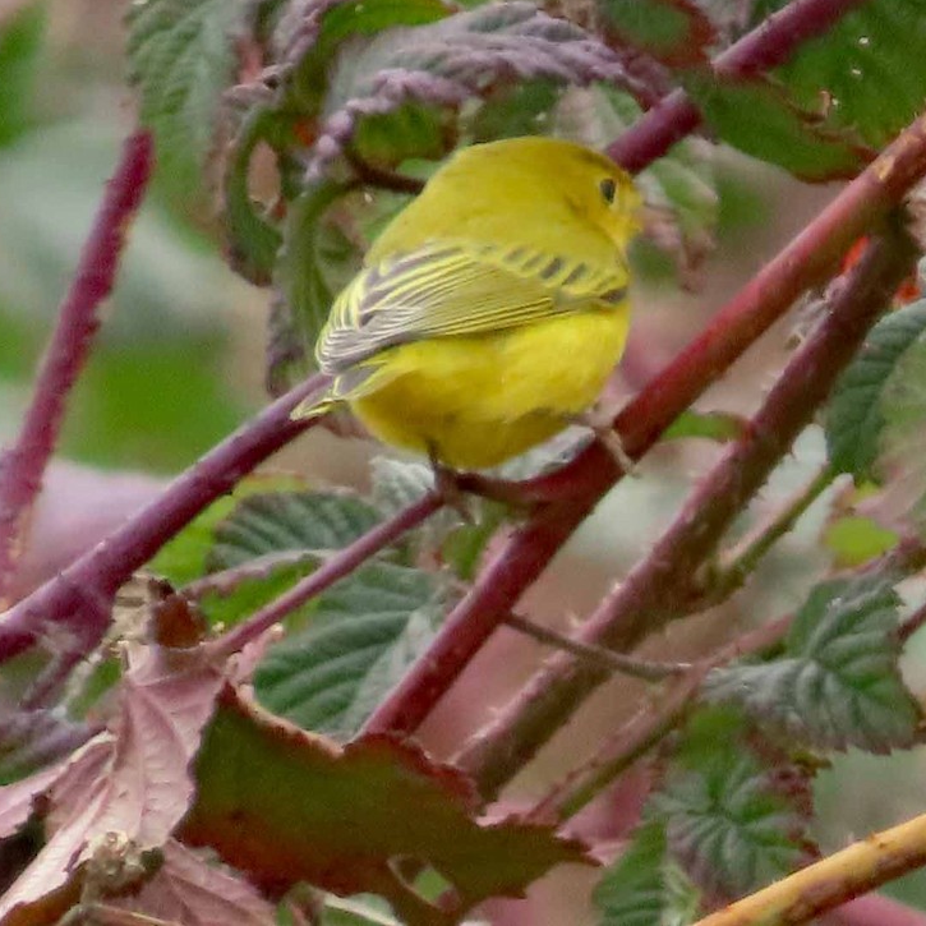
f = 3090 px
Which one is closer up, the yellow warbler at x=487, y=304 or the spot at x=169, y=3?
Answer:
The spot at x=169, y=3.
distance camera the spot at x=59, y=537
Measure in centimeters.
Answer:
~53 centimeters.
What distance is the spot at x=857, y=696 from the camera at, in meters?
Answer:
~0.43 meters.
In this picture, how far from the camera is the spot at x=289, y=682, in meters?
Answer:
~0.47 meters.
